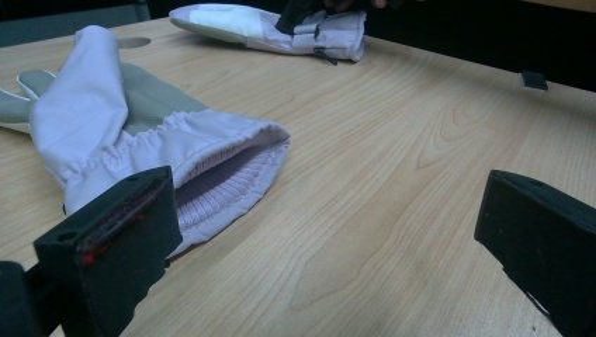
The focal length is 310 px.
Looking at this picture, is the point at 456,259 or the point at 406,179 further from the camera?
the point at 406,179

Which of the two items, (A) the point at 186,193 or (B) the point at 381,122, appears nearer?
(A) the point at 186,193

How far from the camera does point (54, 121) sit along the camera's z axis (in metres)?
0.175

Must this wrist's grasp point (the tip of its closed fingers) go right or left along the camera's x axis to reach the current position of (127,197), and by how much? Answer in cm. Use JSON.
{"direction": "left", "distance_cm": 4.9}

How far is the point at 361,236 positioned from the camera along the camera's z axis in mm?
160

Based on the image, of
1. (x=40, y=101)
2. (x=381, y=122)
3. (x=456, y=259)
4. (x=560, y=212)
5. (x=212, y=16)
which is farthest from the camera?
(x=212, y=16)

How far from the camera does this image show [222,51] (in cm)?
37.8

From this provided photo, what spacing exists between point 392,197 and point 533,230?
0.114 meters

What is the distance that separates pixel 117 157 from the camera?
0.516 feet

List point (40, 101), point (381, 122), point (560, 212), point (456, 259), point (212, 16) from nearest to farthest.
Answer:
point (560, 212)
point (456, 259)
point (40, 101)
point (381, 122)
point (212, 16)

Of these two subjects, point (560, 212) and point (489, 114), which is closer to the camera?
point (560, 212)

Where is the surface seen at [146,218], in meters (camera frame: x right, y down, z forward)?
(-0.037, 0.012, 0.074)

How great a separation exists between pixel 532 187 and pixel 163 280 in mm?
142

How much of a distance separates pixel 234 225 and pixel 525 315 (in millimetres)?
140

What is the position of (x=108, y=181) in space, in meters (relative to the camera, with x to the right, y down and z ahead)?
(-0.086, 0.006, 0.137)

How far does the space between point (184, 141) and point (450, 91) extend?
262 mm

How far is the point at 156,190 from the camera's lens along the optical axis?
0.079 metres

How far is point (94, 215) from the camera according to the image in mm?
63

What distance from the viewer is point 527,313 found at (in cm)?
13.0

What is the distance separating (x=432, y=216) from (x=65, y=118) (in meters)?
0.220

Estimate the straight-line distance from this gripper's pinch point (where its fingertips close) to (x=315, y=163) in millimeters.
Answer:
95

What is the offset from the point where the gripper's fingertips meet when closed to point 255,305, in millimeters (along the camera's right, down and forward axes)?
(-28, 51, 16)

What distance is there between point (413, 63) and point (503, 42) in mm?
115

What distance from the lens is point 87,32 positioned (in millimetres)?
216

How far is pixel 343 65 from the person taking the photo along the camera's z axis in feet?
1.152

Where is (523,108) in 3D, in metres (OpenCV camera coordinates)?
(0.205, -0.055, 0.275)

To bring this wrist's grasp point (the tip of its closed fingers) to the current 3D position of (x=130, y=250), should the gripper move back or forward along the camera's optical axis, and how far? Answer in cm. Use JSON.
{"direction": "back", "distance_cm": 4.6}
